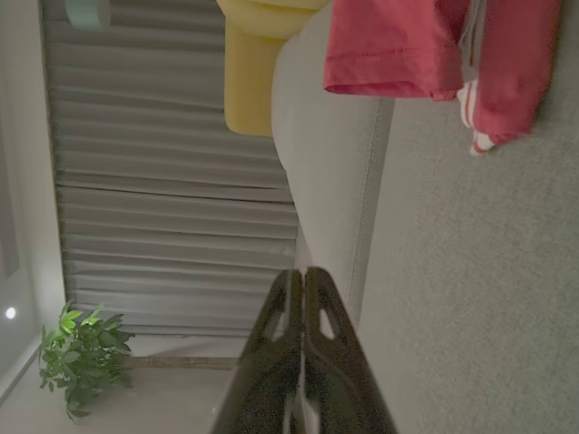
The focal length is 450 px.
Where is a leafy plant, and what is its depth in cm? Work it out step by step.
Location: (82, 346)
Edges: (82, 417), (86, 318)
Apparent size = √((86 − 82)² + (417 − 318)²) = 99 px
Actual size ≈ 71.3 cm
Depth = focal length × actual size / apparent size = 450 × 71.3 / 99 = 324.1 cm
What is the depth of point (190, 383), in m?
3.587
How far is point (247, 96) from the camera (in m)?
2.823
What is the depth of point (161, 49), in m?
3.346
